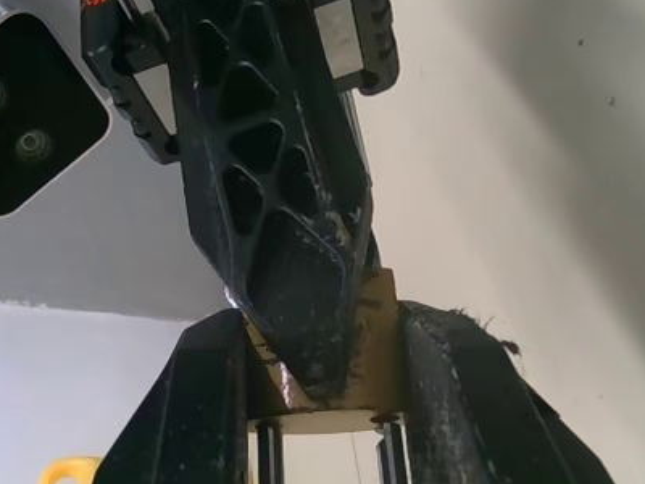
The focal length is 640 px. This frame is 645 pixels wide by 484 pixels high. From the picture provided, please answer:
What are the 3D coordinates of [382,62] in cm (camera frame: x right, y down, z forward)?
(1.2, -3.7, 13.4)

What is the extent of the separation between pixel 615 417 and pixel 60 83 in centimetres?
16.7

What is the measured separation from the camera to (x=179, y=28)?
0.112 metres

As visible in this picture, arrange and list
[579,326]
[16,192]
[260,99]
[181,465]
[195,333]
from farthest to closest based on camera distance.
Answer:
[579,326], [16,192], [260,99], [195,333], [181,465]

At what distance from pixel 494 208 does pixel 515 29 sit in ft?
0.227

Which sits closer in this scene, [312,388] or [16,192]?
[312,388]

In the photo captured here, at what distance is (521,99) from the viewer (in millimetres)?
242

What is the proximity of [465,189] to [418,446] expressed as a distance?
0.660ft

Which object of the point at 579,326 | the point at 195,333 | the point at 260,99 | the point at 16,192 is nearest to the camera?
the point at 195,333

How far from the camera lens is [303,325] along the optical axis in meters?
0.087

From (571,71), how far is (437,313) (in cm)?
15.8

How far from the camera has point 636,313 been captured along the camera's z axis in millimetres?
173

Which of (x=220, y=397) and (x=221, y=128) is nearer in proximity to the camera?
(x=220, y=397)

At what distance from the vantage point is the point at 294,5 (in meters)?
0.110

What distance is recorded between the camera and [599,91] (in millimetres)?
200

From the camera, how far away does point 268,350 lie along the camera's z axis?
0.292ft

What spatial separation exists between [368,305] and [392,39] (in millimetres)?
64

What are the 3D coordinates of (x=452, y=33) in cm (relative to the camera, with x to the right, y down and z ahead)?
(6.0, -9.7, 30.4)

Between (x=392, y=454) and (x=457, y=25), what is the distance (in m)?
0.252

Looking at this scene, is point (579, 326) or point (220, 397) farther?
point (579, 326)

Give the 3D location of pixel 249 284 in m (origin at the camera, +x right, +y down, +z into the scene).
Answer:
(-0.010, 0.006, 0.089)

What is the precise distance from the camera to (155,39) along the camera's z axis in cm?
11.8

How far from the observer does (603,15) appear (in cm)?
20.2
